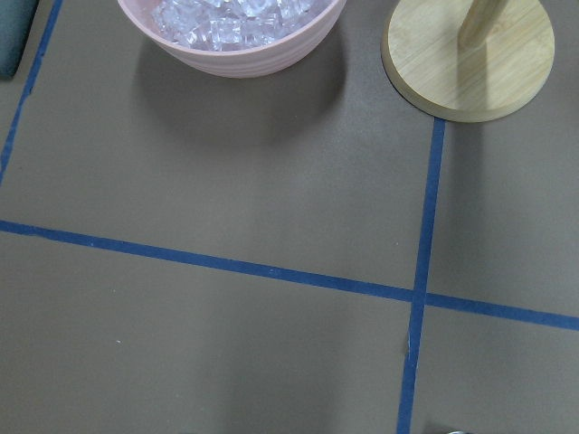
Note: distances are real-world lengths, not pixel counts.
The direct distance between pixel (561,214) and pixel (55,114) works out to 47.1 centimeters.
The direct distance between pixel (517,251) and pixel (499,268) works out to 2.1 centimeters.
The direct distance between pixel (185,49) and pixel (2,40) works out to 22.5 centimeters.
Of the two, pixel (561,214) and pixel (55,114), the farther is pixel (55,114).
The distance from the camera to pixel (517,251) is 34.6 centimeters.
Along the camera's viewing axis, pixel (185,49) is 31.6 centimeters out.
